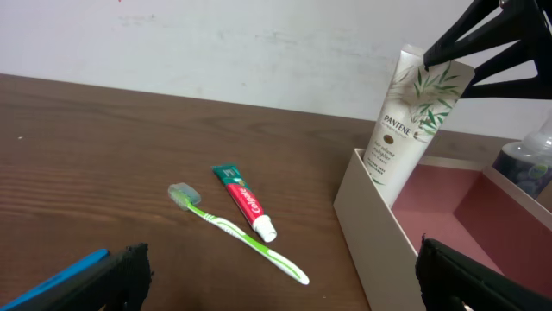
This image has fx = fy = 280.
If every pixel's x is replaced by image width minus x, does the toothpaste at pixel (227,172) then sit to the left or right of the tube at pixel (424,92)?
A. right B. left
A
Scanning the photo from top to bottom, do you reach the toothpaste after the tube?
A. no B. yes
B
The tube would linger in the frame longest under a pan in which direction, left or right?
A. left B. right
B
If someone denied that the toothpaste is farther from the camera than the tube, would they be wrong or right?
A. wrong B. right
A
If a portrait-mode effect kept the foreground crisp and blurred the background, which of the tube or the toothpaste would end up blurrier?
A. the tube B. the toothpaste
B
